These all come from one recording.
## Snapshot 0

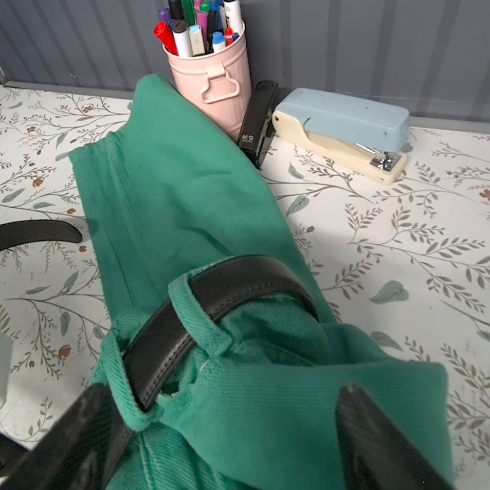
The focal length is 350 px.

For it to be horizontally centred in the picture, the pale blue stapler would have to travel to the left.
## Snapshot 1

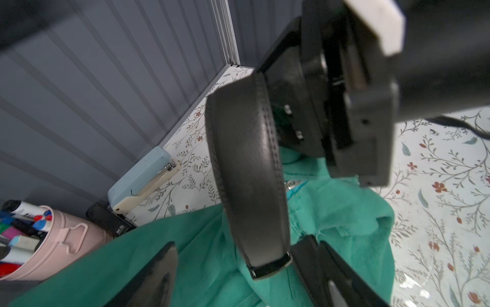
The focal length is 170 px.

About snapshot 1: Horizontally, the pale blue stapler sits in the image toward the left.
